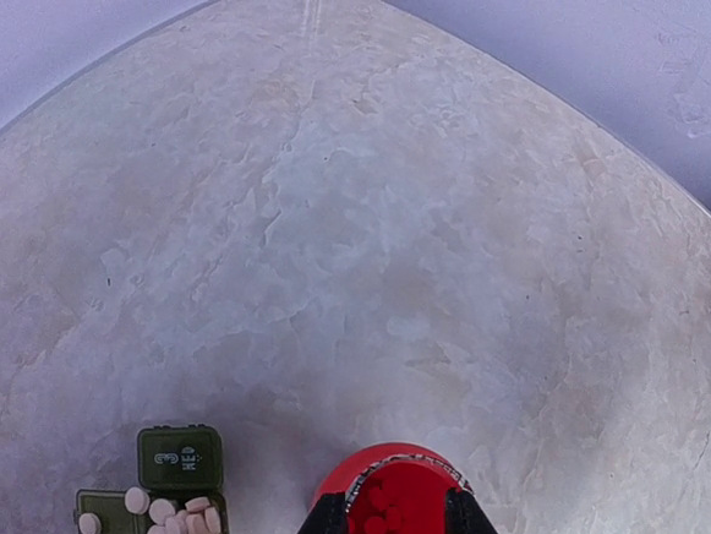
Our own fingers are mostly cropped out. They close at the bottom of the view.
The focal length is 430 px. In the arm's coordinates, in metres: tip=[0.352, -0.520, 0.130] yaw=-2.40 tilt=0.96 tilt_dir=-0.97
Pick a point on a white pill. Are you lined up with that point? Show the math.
White pill: pixel (137, 499)
Where the gripper would land if it went straight down: (384, 508)
Offset right in the image ≈ -0.098 m
Offset up in the image ≈ -0.005 m, ignoring height (the point only appears above the landing spot because of the viewpoint)
Image right, in the arm's axes = (cos(yaw), sin(yaw)) = (cos(-2.40), sin(-2.40)) = (-0.737, -0.675)
Image up, in the arm's axes = (-sin(yaw), cos(yaw)) = (0.675, -0.737)
Move = offset right × image right + offset up × image up = -0.098 × (-0.737, -0.675) + (-0.005) × (0.675, -0.737) = (0.069, 0.070) m
Goal = tip + move = (0.352, -0.520) + (0.069, 0.070) = (0.421, -0.450) m
Length of the move = √(0.069² + 0.070²) = 0.098 m
Lined up (within 0.02 m)? 0.098 ≥ 0.02, so no
